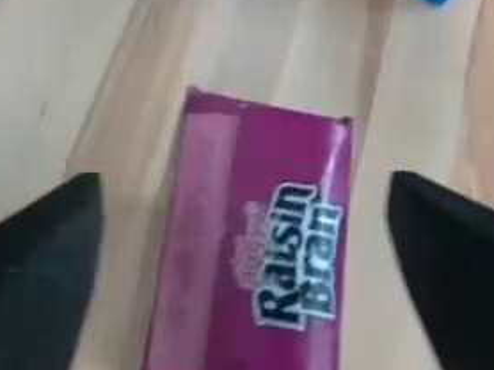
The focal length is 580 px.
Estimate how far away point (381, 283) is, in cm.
24.4
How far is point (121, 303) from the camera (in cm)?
22.8
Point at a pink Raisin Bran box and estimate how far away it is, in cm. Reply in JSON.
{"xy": [240, 358], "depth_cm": 11.1}
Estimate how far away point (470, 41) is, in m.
0.298
